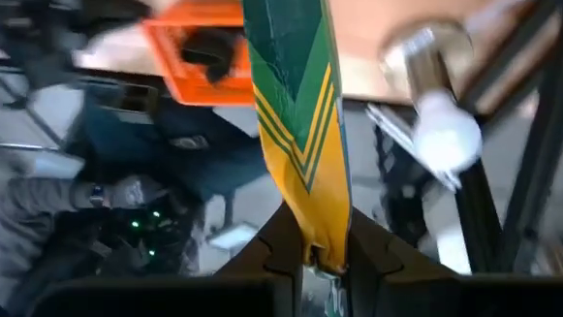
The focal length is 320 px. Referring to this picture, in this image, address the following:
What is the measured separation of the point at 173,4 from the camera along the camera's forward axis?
320 mm

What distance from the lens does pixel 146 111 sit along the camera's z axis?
411 millimetres

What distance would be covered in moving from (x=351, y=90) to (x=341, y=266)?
0.361 m

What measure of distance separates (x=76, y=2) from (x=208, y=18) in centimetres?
14.0

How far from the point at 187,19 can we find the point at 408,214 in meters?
0.457

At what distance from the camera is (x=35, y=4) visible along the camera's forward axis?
0.300 m

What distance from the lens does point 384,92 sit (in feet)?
1.327

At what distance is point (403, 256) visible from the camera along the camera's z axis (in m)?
0.064

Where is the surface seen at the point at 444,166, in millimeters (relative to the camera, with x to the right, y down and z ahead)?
(145, 7, 275)

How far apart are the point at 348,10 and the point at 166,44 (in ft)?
0.621

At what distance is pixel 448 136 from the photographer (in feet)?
0.877

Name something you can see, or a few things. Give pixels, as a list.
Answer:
- green-and-yellow crayon box (301, 110)

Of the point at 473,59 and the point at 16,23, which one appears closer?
the point at 16,23

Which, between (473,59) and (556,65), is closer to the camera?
(556,65)

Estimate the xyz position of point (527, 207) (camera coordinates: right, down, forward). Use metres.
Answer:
(0.226, 0.045, 0.280)

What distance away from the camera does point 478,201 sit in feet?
1.092

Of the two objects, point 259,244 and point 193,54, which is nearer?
point 259,244

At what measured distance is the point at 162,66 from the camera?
0.333 metres
